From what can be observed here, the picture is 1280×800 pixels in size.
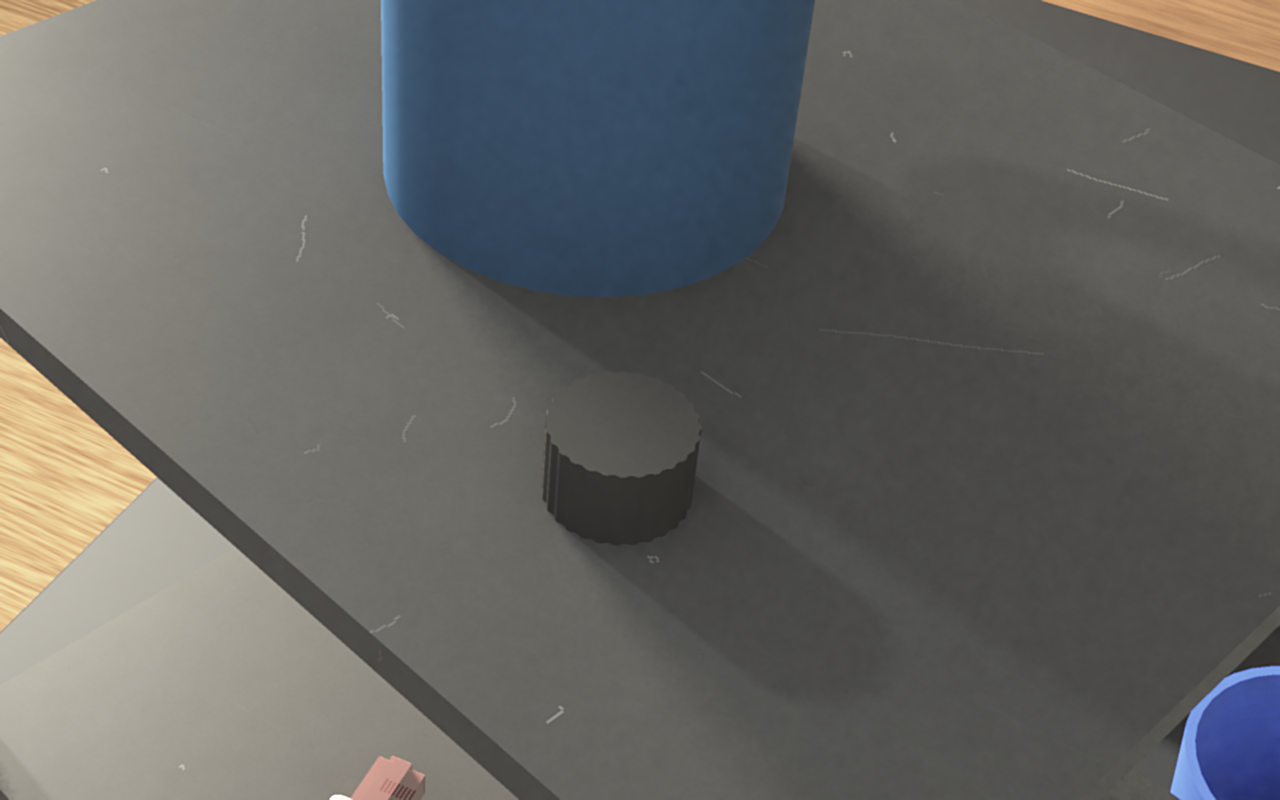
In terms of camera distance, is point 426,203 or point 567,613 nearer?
point 567,613

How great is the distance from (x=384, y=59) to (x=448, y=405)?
63 mm

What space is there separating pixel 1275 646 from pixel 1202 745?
16.6cm

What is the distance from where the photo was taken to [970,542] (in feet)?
0.933

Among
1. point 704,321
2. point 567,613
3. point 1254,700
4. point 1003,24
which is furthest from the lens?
point 1254,700

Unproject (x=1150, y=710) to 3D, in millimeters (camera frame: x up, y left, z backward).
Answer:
(-42, -69, -263)

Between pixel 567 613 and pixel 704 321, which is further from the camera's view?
pixel 704 321

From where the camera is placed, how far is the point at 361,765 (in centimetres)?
45.0

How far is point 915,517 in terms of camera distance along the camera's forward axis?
0.287 metres

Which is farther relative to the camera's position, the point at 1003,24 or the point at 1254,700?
the point at 1254,700

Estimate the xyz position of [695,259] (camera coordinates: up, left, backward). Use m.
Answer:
(0.023, -0.009, -0.321)

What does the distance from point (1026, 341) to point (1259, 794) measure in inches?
13.54

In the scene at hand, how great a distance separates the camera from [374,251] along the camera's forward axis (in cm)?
32.4

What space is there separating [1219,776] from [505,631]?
0.399 meters

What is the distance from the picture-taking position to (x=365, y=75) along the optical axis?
0.363 meters

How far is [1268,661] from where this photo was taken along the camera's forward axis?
728 millimetres

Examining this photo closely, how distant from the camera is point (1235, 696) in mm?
581

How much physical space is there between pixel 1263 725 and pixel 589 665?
389 millimetres

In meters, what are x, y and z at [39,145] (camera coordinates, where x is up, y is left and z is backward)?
(0.044, 0.104, -0.339)

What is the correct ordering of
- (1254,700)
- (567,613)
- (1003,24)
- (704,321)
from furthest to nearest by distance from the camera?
(1254,700)
(1003,24)
(704,321)
(567,613)

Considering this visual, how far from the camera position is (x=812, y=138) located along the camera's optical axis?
359 millimetres

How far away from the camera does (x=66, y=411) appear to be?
208.8 cm

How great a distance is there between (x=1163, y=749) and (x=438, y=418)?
1.536 feet
